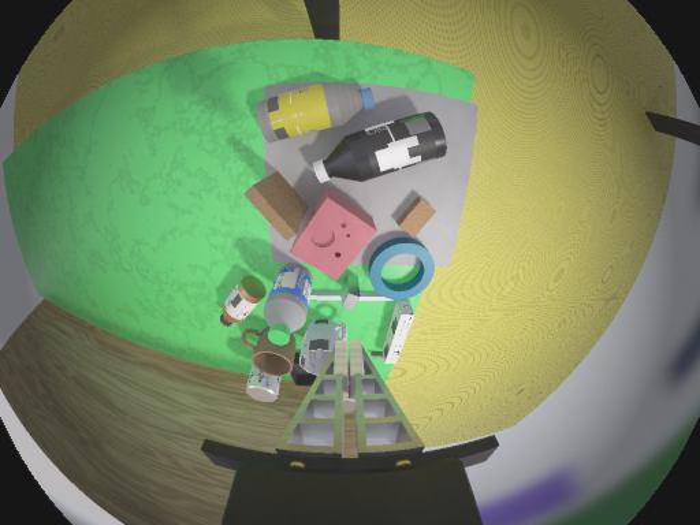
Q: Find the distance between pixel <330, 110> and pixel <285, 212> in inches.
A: 5 inches
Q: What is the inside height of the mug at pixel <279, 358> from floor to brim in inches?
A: 3 inches
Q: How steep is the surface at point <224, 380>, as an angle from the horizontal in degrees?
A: 90°
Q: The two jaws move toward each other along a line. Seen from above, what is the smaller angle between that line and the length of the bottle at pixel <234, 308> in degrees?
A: 45°
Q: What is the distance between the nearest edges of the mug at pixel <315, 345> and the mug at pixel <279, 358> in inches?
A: 1 inch
